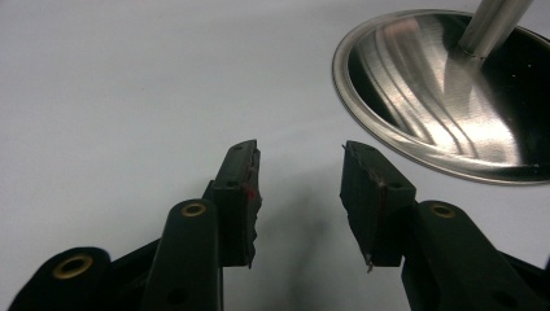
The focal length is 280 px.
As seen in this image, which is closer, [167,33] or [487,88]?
[487,88]

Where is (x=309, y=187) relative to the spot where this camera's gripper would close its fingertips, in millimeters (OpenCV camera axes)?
(5, 7, 11)

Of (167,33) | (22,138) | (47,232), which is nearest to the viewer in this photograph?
(47,232)

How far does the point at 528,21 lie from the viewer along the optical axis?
0.635 ft

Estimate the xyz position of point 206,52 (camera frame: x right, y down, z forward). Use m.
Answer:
(-0.044, -0.068, 0.186)

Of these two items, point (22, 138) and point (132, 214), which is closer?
point (132, 214)

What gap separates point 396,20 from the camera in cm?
19.2

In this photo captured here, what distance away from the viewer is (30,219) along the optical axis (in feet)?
0.388

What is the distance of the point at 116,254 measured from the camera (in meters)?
0.108

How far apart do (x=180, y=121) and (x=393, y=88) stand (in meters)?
0.117

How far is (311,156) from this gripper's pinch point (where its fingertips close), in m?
0.023

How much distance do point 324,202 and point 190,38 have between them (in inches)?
5.96

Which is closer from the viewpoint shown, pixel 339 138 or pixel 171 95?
pixel 339 138

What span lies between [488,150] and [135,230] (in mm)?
160

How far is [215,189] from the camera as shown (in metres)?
0.068

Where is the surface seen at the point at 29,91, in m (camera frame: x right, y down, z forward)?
(-0.148, -0.039, 0.169)

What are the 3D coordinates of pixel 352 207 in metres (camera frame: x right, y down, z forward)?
(0.022, 0.015, 0.077)

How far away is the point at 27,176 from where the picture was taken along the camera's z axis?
13.1 centimetres

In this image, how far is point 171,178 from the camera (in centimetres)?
12.8

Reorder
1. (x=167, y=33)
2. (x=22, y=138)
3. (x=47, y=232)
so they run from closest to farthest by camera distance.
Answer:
(x=47, y=232), (x=22, y=138), (x=167, y=33)

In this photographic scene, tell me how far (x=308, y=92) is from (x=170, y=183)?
8.8 centimetres

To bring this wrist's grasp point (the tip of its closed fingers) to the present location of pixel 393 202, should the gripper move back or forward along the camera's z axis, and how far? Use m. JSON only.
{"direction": "back", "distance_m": 0.052}

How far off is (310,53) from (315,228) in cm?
11.7

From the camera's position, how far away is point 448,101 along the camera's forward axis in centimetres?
14.6

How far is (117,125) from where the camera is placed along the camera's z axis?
5.88 inches

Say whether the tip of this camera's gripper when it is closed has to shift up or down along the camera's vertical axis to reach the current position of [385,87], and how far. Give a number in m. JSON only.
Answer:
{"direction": "up", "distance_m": 0.044}
